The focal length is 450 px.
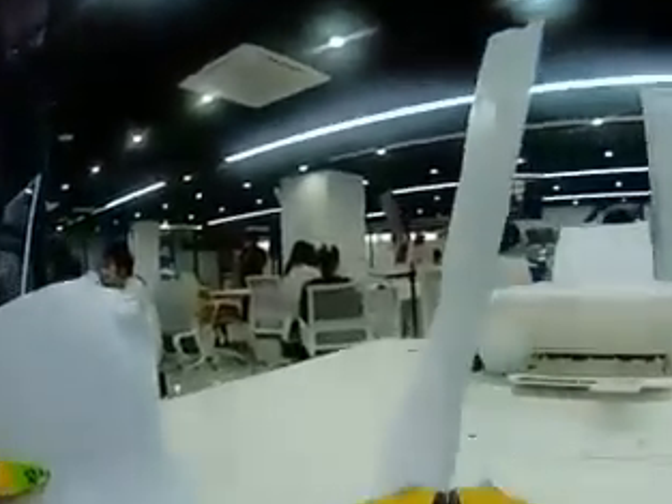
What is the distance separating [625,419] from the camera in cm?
44.0

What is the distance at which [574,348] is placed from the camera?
670 mm

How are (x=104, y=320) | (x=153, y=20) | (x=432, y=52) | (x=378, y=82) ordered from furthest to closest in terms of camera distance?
1. (x=378, y=82)
2. (x=432, y=52)
3. (x=153, y=20)
4. (x=104, y=320)

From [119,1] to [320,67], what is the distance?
1.777 m

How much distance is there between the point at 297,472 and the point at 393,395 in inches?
11.39

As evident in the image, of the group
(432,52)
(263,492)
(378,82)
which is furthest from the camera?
(378,82)

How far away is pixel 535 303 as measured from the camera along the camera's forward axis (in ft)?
2.208

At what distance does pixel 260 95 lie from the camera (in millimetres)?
3742

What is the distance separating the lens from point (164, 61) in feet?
10.885

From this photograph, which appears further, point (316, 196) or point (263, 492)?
point (316, 196)

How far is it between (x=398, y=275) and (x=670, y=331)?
10.293 ft

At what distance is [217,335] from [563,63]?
4.300 meters

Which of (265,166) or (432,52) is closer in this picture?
(432,52)

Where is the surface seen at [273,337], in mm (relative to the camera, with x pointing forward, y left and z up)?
(3936, 566, -743)

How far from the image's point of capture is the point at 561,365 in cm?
67.2

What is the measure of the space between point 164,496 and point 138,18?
10.707ft

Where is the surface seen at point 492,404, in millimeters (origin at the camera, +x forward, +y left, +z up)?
(585, -216, -217)

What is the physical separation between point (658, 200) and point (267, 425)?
92.0 centimetres

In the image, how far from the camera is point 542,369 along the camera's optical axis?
67.9cm

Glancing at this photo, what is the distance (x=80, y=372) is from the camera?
31.0 cm

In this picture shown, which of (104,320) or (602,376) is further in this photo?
(602,376)

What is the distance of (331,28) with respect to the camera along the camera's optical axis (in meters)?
3.102

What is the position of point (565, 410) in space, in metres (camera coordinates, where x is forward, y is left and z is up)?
(0.514, -0.297, -0.211)
